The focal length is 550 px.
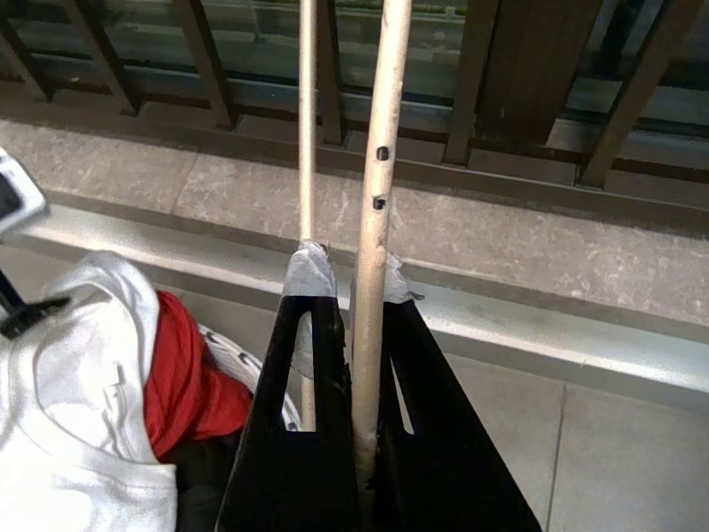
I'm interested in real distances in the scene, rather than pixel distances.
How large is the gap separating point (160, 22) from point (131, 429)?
40.2 centimetres

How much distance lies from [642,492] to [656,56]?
1.815 feet

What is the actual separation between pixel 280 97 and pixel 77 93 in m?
0.271

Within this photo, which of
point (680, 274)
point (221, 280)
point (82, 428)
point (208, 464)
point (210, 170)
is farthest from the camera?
point (221, 280)

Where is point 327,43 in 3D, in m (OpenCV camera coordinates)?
(-0.025, -0.198, 0.499)

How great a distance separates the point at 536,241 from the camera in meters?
0.594

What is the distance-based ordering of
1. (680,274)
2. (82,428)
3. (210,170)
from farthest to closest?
(210,170)
(680,274)
(82,428)

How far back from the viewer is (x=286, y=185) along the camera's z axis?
647 mm

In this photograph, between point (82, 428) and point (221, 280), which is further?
point (221, 280)

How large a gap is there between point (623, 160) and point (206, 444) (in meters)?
0.473

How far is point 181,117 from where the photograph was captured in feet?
2.091

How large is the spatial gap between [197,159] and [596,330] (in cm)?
51.6

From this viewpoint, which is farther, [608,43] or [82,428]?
[608,43]

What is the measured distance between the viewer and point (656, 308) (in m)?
0.558

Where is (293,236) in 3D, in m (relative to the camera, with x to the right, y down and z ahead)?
(-0.070, -0.033, 0.622)

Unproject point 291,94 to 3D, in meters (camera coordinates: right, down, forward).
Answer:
(-0.071, -0.188, 0.611)

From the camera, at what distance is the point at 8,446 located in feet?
1.231

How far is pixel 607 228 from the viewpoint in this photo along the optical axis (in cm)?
59.2

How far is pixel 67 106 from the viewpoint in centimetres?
66.3

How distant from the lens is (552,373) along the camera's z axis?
2.577ft

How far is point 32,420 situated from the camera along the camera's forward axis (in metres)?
0.387

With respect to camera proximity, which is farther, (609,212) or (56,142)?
(56,142)
